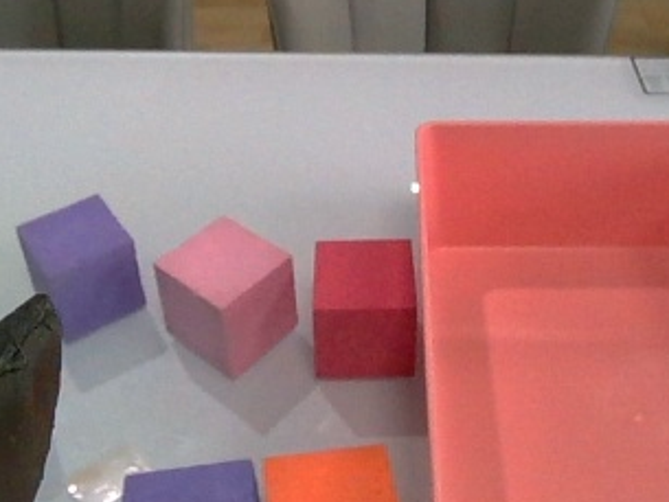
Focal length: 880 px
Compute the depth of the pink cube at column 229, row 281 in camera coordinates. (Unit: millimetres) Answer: about 521 mm
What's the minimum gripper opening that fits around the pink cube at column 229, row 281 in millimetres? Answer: about 89 mm
